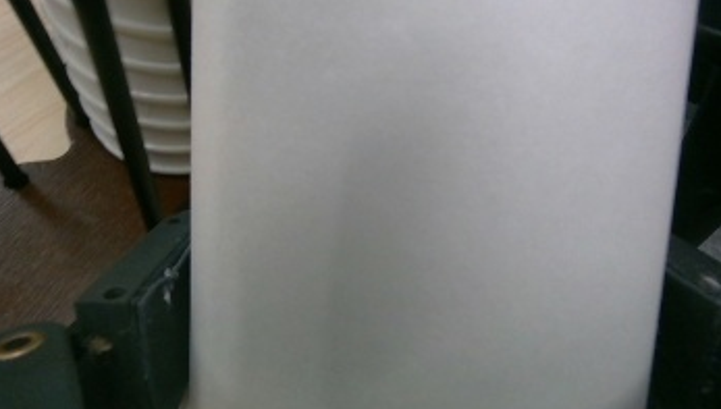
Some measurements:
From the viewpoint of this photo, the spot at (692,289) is 63 millimetres away.
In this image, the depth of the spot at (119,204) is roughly 174 millimetres.
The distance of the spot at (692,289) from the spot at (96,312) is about 82 millimetres.
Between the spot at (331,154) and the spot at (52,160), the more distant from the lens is the spot at (52,160).
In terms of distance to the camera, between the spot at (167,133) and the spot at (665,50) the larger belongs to the spot at (167,133).
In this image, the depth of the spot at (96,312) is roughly 61 millimetres.
